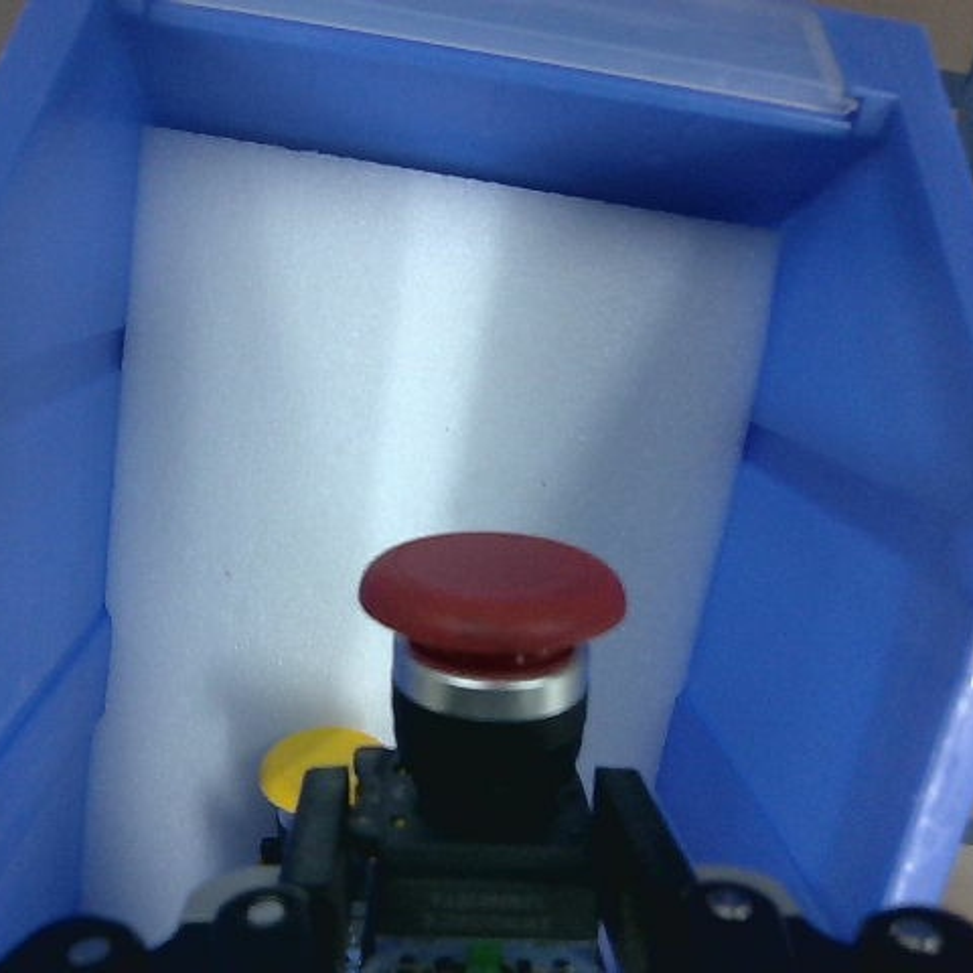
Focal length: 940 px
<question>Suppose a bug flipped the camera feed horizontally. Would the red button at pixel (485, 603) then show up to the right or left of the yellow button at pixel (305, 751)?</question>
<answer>left</answer>
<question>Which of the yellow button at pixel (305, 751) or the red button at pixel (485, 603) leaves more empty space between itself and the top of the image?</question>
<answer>the yellow button</answer>
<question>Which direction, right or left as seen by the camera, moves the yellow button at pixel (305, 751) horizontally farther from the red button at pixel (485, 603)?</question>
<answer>left</answer>
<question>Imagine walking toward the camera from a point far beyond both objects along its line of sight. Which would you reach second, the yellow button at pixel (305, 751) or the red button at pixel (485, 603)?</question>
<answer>the red button</answer>
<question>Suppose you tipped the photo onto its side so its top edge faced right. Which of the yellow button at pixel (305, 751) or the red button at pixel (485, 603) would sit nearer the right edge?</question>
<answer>the red button</answer>
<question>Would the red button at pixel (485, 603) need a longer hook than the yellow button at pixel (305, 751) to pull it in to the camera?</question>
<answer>no</answer>
